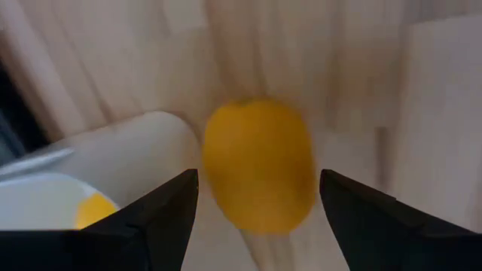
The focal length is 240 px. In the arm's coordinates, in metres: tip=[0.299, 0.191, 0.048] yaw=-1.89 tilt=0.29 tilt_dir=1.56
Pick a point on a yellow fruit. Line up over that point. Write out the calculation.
Yellow fruit: at (257, 147)
Spot straight below the gripper: (274, 153)
Gap right in the picture ~ -0.009 m
Gap up in the picture ~ 0.002 m
Picture right, in the arm's axes = (cos(yaw), sin(yaw)) = (cos(-1.89), sin(-1.89)) = (-0.314, -0.949)
Picture up, in the arm's axes = (-sin(yaw), cos(yaw)) = (0.949, -0.314)
Move = gap right * picture right + gap up * picture up = -0.009 * (-0.314, -0.949) + 0.002 * (0.949, -0.314) = (0.005, 0.008) m
New position = tip + move = (0.299, 0.191) + (0.005, 0.008) = (0.304, 0.199) m
Distance to move = sqrt(0.005**2 + 0.008**2) = 0.009 m
Lined up already (within 0.02 m)? 0.009 < 0.02, so yes
